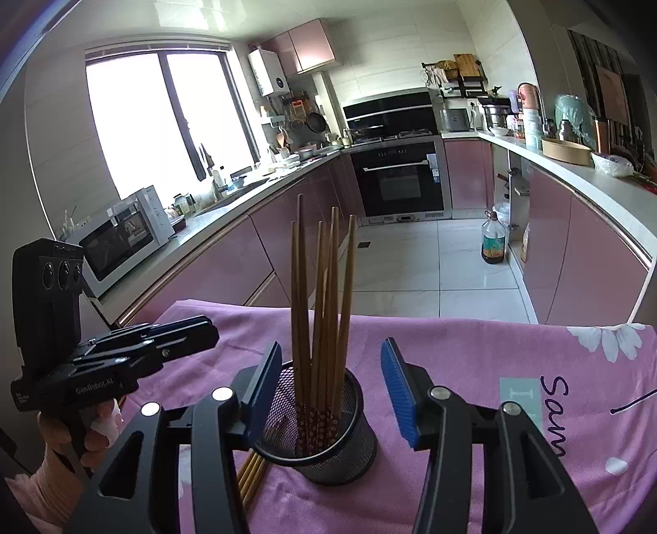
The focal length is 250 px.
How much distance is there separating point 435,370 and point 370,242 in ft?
6.356

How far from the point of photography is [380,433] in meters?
0.206

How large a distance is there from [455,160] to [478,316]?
1.355 metres

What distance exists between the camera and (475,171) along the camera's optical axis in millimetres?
1708

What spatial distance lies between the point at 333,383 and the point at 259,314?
25.9cm

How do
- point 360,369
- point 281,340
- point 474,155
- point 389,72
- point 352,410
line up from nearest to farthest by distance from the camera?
point 352,410
point 360,369
point 281,340
point 474,155
point 389,72

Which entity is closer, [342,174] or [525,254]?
[525,254]

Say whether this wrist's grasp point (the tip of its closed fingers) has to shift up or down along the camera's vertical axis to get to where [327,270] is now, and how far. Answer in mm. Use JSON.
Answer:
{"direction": "up", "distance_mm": 46}

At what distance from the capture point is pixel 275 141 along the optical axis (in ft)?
6.630

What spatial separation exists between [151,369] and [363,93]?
2.836 meters

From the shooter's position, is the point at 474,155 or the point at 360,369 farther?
the point at 474,155

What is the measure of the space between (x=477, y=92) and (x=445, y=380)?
8.986 feet

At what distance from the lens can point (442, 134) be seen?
163.9 centimetres

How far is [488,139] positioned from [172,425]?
1991mm

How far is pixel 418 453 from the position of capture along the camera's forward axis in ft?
0.579

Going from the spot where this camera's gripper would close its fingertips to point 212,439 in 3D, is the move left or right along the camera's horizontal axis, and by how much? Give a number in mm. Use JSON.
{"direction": "left", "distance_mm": 33}

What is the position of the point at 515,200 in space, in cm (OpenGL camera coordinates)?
(112.1, 50.4, -115.2)

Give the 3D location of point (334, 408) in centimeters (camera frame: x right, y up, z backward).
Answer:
(0.4, -9.0, -16.7)

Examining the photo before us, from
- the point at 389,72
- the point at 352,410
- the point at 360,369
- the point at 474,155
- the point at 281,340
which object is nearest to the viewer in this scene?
the point at 352,410

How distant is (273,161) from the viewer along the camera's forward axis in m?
1.986

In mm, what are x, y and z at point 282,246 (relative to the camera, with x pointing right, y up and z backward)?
(-245, 195, -1284)

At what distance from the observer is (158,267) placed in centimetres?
65.7

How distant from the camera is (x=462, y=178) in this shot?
1807mm

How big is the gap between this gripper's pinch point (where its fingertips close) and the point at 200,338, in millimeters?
85

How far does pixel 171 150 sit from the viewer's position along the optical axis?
4.133 feet

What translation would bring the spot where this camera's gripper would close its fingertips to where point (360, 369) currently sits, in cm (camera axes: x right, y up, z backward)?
(3.4, -6.1, -14.4)
